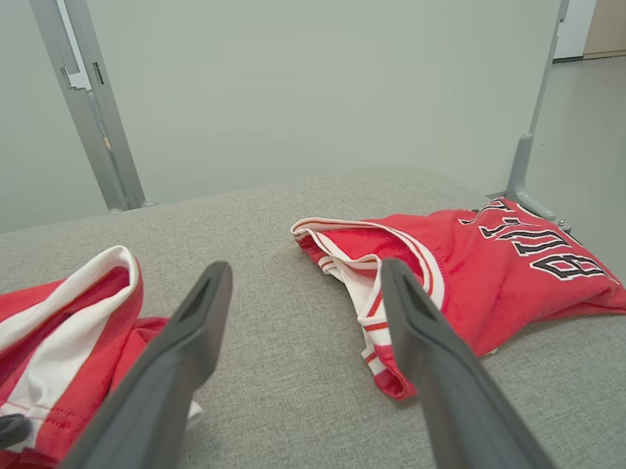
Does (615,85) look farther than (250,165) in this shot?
Yes

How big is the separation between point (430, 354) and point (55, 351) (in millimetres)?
178

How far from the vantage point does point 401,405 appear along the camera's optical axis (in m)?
0.21

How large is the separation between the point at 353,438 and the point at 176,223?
0.28m

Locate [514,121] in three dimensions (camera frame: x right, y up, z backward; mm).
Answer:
(498, 277, -949)

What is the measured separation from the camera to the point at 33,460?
152mm

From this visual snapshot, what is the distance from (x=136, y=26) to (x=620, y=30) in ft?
13.05

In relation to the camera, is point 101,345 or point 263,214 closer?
point 101,345

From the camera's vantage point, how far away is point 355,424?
0.666 ft

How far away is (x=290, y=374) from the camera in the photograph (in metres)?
0.23

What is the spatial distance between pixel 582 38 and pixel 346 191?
3.67 m

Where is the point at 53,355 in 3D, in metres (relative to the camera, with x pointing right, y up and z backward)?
(-0.125, -0.059, -0.170)

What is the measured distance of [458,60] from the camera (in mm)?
817

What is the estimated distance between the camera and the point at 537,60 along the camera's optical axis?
879 mm

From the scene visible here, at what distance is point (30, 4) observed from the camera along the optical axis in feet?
1.74

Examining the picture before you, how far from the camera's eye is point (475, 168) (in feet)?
3.24
